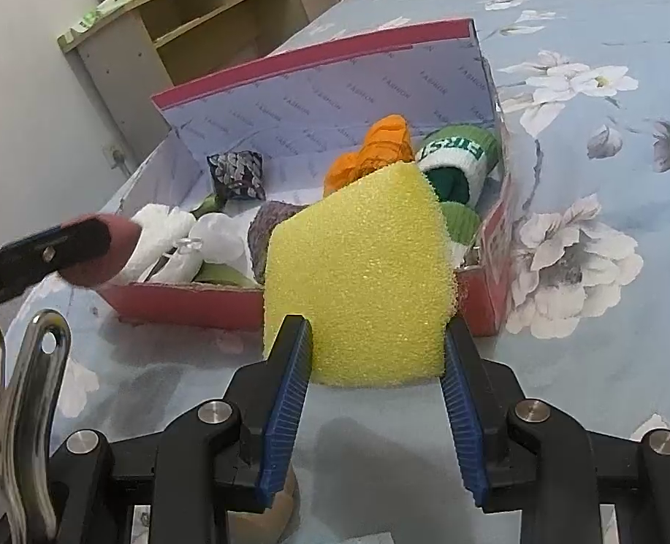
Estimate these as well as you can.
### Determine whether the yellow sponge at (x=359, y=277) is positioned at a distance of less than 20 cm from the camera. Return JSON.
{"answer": true}

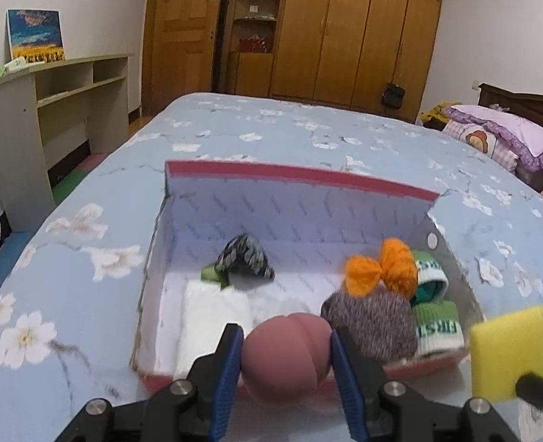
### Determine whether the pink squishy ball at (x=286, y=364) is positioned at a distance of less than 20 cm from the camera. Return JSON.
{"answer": true}

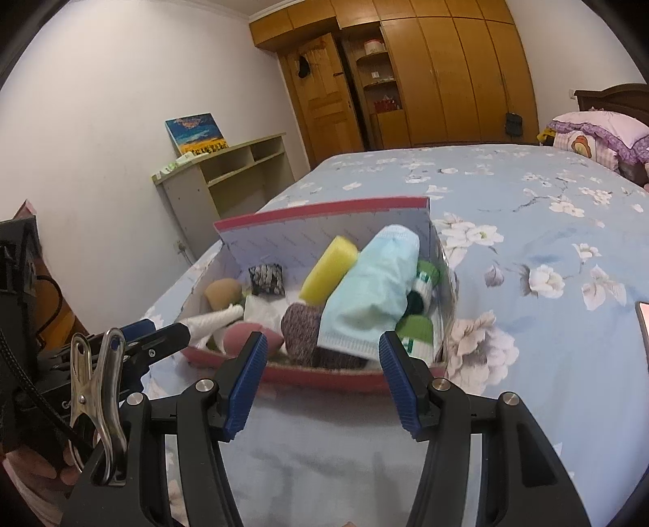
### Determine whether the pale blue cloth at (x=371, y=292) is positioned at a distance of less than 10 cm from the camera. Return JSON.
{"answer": false}

